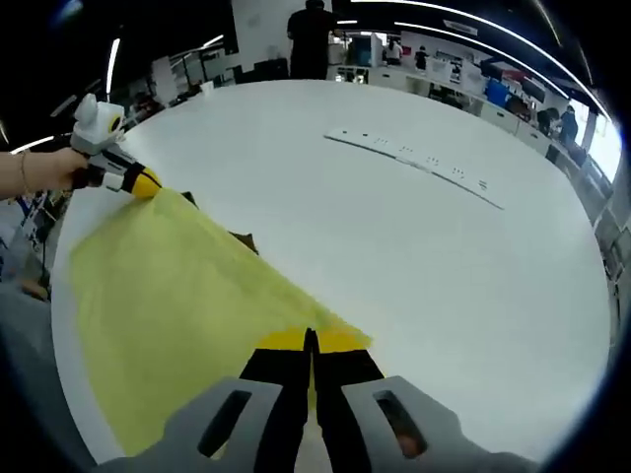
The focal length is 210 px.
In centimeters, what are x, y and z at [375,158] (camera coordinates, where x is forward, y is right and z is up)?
(25.6, 8.5, 10.6)

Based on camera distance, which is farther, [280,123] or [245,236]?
[280,123]

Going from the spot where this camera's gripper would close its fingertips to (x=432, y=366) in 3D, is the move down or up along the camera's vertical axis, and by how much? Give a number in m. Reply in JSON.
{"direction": "down", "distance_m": 0.027}

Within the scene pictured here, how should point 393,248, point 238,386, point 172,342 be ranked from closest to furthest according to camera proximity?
point 238,386
point 172,342
point 393,248

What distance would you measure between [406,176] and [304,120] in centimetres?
24.7

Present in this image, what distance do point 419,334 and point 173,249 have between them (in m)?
0.22

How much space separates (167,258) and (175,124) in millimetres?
666

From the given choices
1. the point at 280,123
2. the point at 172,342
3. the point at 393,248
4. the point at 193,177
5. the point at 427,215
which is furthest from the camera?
the point at 280,123

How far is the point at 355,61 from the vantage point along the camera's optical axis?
5.204 ft

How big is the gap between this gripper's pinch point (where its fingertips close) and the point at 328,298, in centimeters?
1.8

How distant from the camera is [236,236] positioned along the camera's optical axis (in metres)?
0.17

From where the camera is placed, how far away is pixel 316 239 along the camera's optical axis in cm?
17.4

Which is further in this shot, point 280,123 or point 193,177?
point 280,123

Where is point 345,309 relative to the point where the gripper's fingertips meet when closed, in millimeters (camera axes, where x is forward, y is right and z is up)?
(5, 11, 7)

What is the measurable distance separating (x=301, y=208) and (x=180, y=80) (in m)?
6.45

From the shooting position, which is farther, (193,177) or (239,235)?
(193,177)

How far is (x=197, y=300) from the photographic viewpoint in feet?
0.44

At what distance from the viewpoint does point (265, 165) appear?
261 mm

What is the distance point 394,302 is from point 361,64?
7.699ft

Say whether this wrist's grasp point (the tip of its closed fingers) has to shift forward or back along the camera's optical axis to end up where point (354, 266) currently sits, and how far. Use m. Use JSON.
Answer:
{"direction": "forward", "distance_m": 0.027}

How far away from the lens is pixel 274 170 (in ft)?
0.82

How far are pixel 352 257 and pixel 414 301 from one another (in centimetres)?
5.9

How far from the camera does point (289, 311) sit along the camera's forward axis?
5.11 inches

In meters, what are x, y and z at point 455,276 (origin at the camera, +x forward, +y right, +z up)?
(0.138, 0.117, -0.032)

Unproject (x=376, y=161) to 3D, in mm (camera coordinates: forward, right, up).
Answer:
(251, 84, 100)

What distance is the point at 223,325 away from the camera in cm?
12.2

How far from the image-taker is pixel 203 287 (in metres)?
0.14
